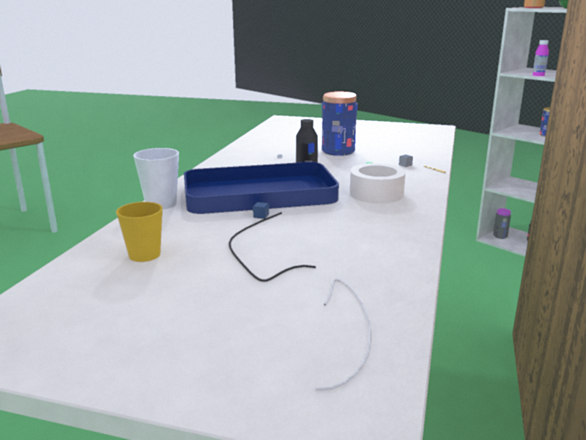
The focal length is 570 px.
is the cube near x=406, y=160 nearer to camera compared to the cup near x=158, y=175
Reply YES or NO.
NO.
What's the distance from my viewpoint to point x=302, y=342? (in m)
0.659 m.
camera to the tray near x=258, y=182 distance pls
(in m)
1.189 m.
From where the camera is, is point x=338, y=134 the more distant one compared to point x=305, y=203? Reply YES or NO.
YES.
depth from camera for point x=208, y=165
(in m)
1.319 m.
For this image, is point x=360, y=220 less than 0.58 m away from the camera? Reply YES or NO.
NO.
